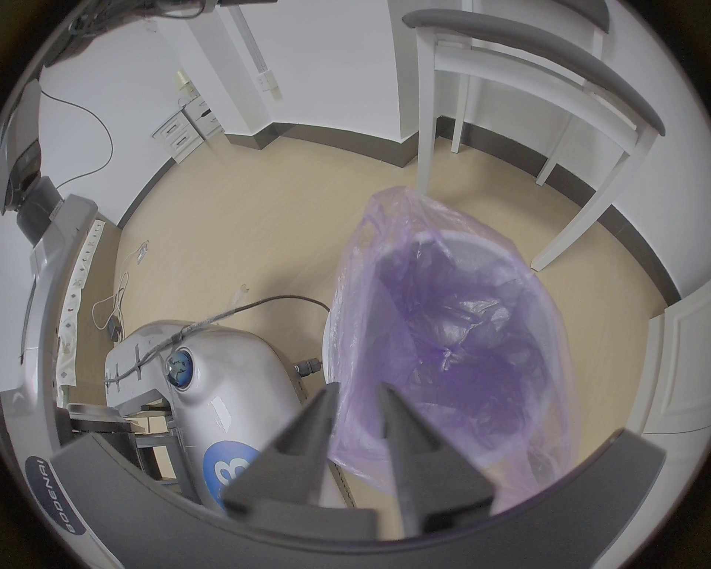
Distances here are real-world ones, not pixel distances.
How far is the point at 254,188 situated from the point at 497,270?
2.876 ft

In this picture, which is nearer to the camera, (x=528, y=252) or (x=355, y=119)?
(x=528, y=252)

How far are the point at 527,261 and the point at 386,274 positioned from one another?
45.3cm

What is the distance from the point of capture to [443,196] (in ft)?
1.644

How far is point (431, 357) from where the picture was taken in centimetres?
27.0

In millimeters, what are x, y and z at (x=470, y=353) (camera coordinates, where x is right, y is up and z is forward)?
(162, -97, 235)

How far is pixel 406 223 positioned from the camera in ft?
0.634

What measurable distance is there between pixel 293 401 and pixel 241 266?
50.7cm

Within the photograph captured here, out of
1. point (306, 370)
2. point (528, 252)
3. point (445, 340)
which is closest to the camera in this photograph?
point (445, 340)

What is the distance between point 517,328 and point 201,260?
895 mm

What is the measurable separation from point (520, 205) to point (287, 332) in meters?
0.753

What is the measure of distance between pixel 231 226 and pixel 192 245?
235 mm

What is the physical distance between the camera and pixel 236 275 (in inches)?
21.37

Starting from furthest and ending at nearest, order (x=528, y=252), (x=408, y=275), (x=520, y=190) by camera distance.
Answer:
(x=520, y=190) → (x=528, y=252) → (x=408, y=275)

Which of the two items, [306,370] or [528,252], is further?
[528,252]

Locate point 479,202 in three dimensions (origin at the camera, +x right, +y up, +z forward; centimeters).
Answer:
(36.4, 24.2, 47.3)

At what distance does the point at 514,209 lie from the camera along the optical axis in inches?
17.39

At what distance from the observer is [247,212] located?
650 mm

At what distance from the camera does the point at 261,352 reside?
19.8cm

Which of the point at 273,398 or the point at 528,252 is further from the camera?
the point at 528,252

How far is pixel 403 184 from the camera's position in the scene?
0.551 metres

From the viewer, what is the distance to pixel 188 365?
0.523ft

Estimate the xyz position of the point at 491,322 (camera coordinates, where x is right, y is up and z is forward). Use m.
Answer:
(0.163, -0.045, 0.196)
